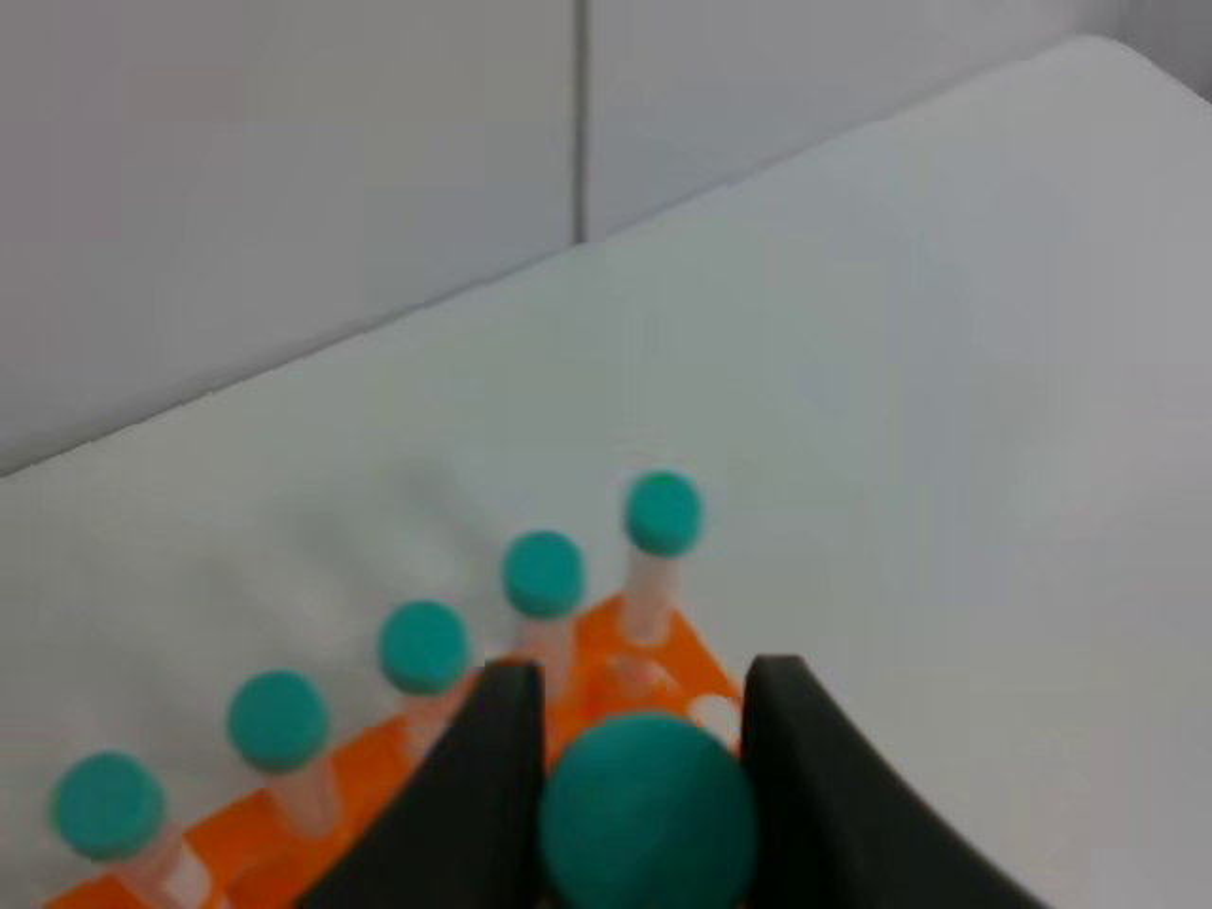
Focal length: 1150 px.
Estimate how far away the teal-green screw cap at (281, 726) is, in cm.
27.9
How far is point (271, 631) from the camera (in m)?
0.421
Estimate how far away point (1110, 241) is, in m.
0.540
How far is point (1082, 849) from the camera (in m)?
0.350
